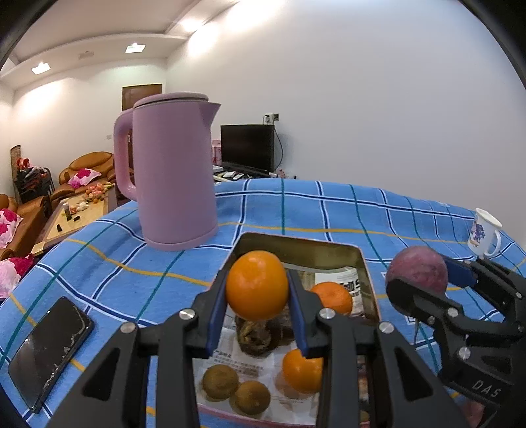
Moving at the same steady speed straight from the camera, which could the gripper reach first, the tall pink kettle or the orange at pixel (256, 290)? The orange
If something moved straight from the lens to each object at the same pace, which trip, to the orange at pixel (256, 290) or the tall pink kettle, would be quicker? The orange
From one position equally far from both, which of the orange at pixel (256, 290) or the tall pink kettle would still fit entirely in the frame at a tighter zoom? The orange
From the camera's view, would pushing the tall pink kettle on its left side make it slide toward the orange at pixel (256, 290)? Yes
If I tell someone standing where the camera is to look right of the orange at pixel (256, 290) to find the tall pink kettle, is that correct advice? No
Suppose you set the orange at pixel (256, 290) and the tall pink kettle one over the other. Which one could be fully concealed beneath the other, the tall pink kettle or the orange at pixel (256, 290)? The orange
